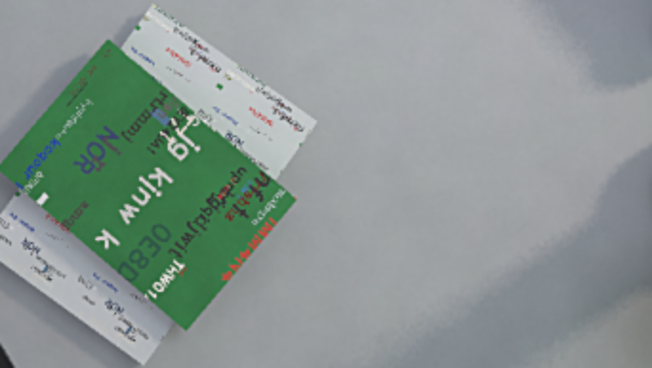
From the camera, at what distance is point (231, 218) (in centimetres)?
57.9

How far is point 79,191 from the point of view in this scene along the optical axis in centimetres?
56.3

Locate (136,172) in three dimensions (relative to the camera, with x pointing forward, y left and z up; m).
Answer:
(0.567, 0.138, 0.008)

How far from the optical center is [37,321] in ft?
1.922

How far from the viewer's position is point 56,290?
57.6 centimetres

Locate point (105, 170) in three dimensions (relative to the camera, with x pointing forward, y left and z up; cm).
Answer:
(56.4, 15.9, 0.9)

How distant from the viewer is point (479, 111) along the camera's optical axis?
0.617 m

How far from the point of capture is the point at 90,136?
1.838 feet

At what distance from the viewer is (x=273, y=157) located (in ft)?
1.935

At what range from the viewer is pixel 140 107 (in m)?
0.563

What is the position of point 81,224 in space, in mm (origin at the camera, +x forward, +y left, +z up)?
(565, 177, -30)

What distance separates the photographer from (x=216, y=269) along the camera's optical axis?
58.1cm
